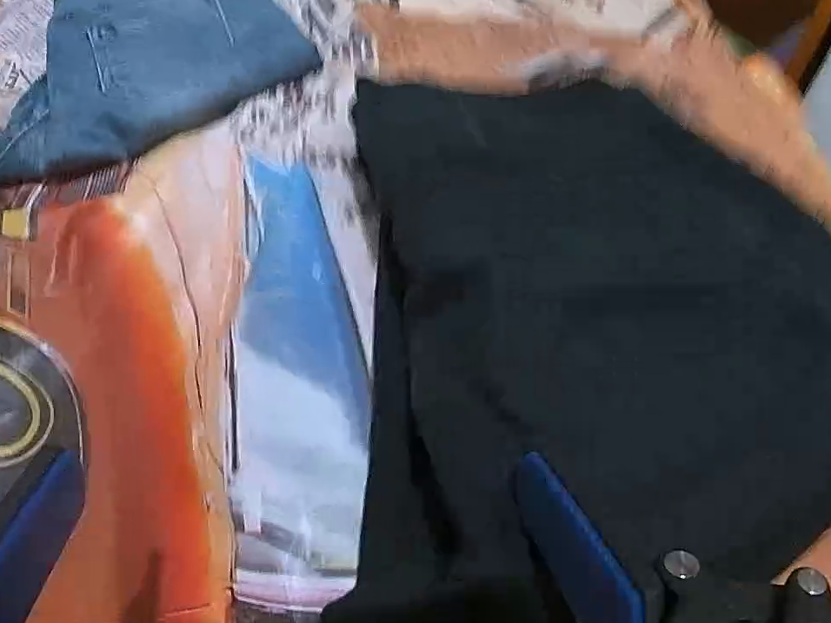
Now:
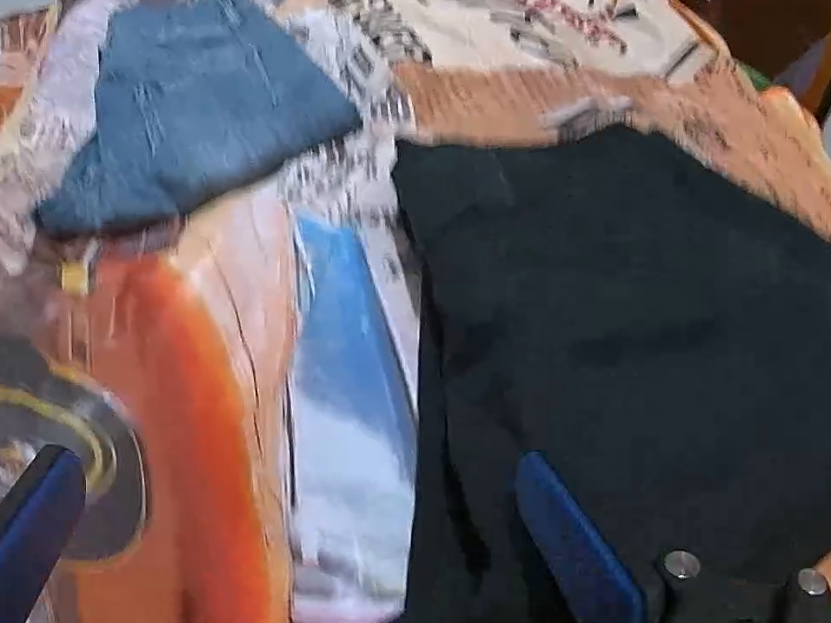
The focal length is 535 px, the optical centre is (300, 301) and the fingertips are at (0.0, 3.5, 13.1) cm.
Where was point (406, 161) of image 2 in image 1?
[367, 101]
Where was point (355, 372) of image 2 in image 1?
[305, 325]
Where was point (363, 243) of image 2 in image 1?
[318, 186]
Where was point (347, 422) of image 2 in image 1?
[295, 380]
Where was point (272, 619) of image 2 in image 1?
[214, 594]
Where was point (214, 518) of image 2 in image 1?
[153, 481]
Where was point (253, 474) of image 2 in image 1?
[194, 434]
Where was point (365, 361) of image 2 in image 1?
[316, 313]
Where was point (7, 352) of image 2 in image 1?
out of view
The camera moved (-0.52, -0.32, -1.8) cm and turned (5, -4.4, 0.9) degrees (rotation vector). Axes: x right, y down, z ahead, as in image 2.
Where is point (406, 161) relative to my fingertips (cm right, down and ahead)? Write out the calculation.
Same point in image 1: (367, 101)
Lens distortion: too large to triangulate
Depth by eye ≈ 23.7 cm
Right of the camera ≈ 4.9 cm
Down from the camera ≈ -6.4 cm
From the fingertips = (right, down, depth) - fingertips = (4.9, -6.4, 23.7) - (0.0, 3.5, 13.1) = (4.9, -9.9, 10.6) cm
Would the fingertips close on that exact spot? no
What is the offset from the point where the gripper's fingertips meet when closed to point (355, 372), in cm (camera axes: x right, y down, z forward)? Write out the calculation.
Same point in image 1: (305, 325)
Lens distortion: small
Corrected for the turn = (305, 325) rotated by (-5, 4.4, -0.9) degrees = (347, 372)
Disparity in x = 347 - 355 = -8 px, too small to triangulate
Depth by eye ≈ 21.5 cm
Right of the camera = (x - centre x) * depth / focal length = (355 - 300) * 21.5 / 535 = 2.2 cm
Down from the camera = (y - centre y) * depth / focal length = (372 - 301) * 21.5 / 535 = 2.9 cm
From the fingertips = (right, down, depth) - fingertips = (2.2, 2.9, 21.5) - (0.0, 3.5, 13.1) = (2.2, -0.6, 8.4) cm
Would the fingertips close on that exact spot? no
